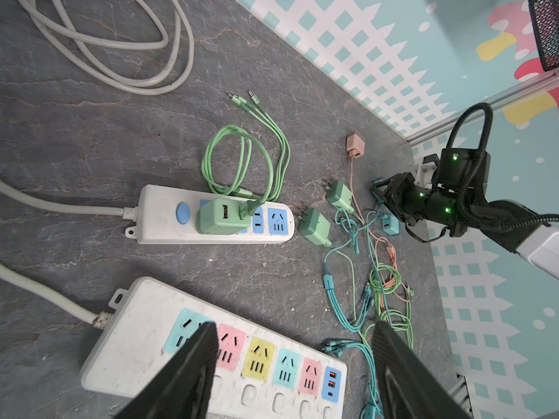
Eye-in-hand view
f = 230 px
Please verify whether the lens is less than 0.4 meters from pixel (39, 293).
Yes.
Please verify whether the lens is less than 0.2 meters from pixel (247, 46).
No.
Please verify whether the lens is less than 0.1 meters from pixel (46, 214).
No.
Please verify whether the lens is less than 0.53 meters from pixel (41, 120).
Yes.
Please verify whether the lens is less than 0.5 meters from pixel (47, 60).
Yes.
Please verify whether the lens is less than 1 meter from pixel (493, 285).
Yes.
